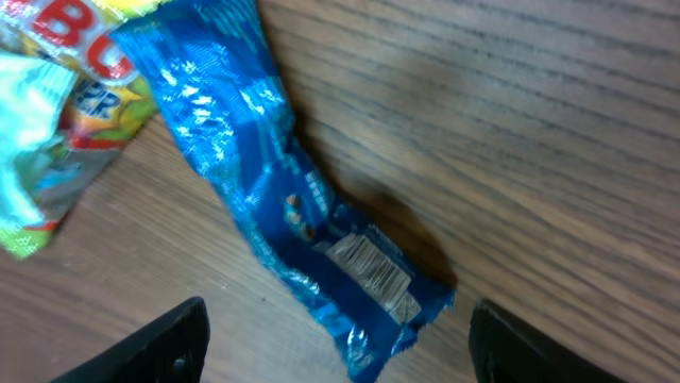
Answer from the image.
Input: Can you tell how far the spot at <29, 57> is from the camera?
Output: Around 5 inches.
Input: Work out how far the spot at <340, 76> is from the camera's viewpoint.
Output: Around 6 inches.
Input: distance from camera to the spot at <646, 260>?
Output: Around 6 inches.
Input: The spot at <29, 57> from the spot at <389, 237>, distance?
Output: Around 6 inches.
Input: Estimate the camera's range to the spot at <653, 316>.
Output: Around 6 inches.
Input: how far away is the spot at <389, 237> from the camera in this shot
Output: Around 6 inches.
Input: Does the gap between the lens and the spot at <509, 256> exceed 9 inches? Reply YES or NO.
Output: NO.
